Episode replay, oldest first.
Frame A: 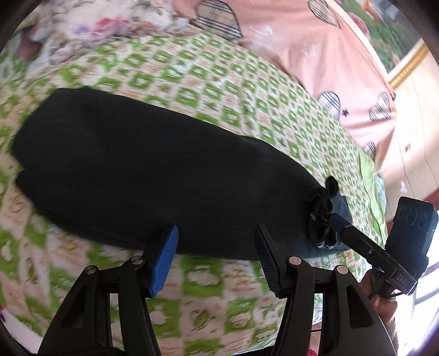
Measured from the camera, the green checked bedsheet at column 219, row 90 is 291 mm away.
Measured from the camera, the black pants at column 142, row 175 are 132 mm away.
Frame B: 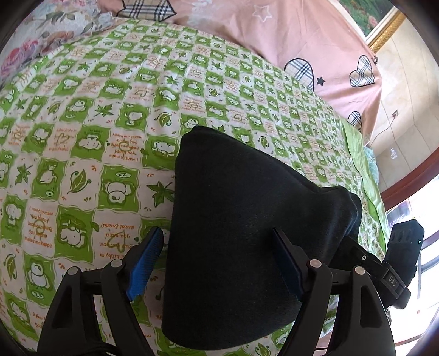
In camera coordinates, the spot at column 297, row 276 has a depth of 66 mm.
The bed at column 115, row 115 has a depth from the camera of 165 mm.
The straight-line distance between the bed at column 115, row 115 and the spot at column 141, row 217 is 128 mm.
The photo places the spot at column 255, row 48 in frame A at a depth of 416 mm.
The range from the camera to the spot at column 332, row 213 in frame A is 196 mm.
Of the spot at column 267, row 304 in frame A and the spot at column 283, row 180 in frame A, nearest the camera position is the spot at column 267, row 304 in frame A.
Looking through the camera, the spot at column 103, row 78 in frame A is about 171 mm away.
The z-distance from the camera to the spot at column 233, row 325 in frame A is 123 mm.
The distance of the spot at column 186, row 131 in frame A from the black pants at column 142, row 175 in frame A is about 65 mm.
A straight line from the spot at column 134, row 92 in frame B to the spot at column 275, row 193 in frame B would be 220 mm long.
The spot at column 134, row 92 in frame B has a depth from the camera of 189 mm.
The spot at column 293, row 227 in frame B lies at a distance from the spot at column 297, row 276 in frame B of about 67 mm.
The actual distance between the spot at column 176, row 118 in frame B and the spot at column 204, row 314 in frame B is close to 213 mm.
